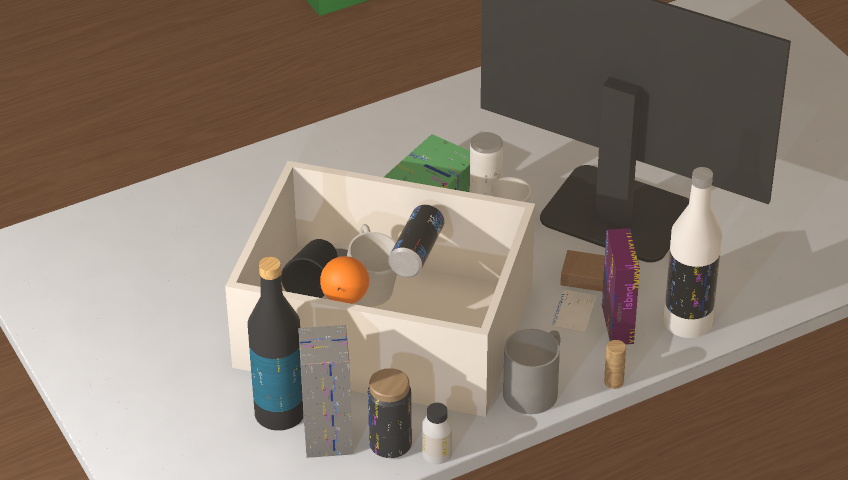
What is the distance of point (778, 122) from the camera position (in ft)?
11.30

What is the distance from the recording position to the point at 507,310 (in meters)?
3.42

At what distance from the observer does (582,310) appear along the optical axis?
140.37 inches

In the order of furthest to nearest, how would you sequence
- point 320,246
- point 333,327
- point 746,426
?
point 746,426
point 320,246
point 333,327

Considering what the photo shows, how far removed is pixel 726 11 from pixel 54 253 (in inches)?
52.00

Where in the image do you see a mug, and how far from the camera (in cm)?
[531, 370], 333.8 cm

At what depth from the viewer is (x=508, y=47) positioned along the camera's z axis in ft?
11.89

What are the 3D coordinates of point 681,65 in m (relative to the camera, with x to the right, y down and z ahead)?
(0.393, -0.266, 3.471)

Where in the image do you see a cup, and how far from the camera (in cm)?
(308, 268), 353.8 cm

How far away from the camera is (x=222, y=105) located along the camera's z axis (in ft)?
17.51

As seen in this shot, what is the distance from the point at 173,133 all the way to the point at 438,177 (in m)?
1.67

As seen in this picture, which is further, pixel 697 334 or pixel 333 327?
pixel 697 334

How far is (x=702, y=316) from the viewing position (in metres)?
3.49

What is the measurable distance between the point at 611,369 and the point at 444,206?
0.37 m

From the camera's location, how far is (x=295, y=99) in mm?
5352

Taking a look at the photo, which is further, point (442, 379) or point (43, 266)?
point (43, 266)

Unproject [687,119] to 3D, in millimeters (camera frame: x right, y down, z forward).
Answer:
(409, -187, 3531)

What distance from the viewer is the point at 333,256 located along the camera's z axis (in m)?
3.51

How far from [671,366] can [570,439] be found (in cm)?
108.4
